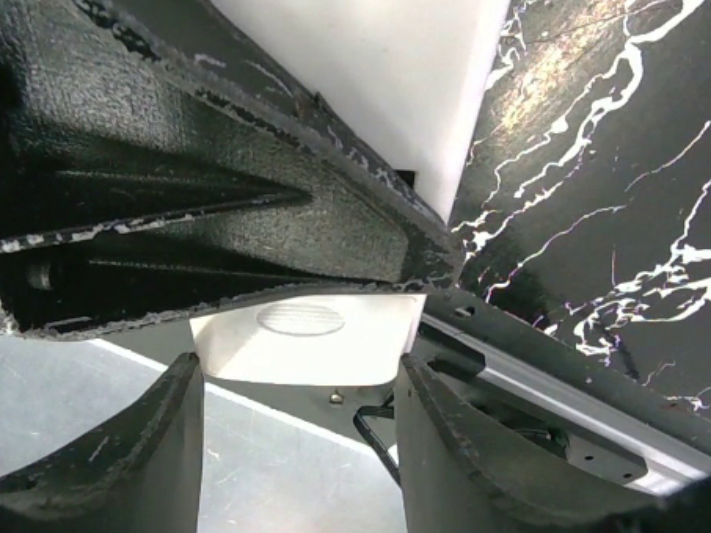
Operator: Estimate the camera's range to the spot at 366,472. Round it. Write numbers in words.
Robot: forty-eight centimetres
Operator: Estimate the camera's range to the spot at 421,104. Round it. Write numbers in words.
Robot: nine centimetres
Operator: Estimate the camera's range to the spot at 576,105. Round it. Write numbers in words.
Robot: twenty-seven centimetres
